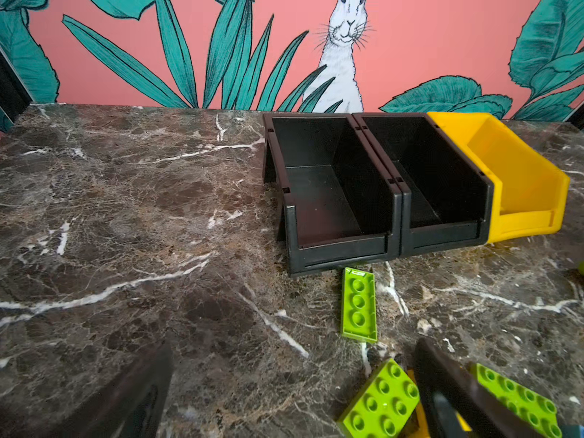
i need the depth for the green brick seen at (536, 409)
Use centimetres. Around 20.7 centimetres.
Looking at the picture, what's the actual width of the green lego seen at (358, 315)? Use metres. Around 0.034 metres.
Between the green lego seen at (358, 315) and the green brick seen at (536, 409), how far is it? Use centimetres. Around 15.6 centimetres.
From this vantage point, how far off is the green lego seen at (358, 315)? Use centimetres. Around 24.0 centimetres.
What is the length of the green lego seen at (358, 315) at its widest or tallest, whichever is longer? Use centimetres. Around 6.6 centimetres.
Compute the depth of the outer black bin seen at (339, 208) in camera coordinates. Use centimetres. Around 32.7 centimetres.
